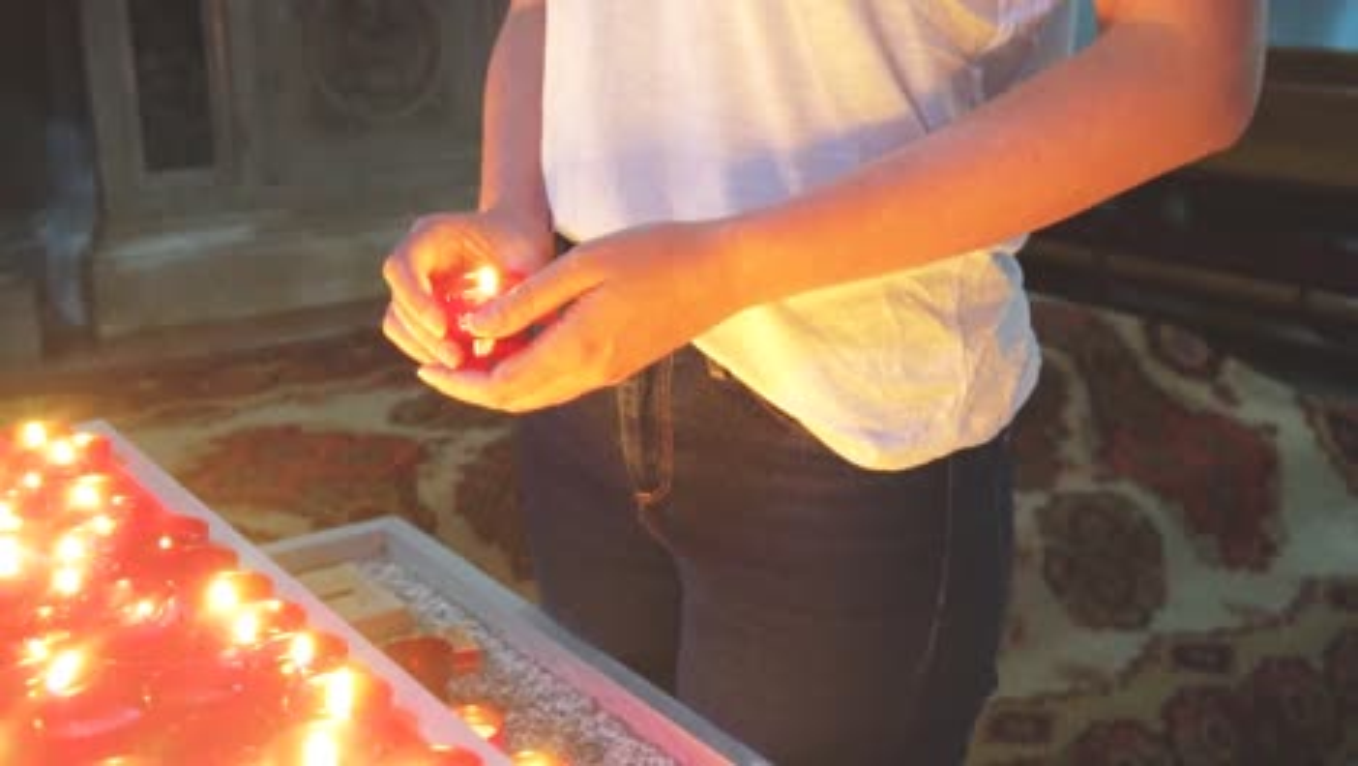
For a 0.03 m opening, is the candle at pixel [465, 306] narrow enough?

No.

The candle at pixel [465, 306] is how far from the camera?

It's 1192 mm away.

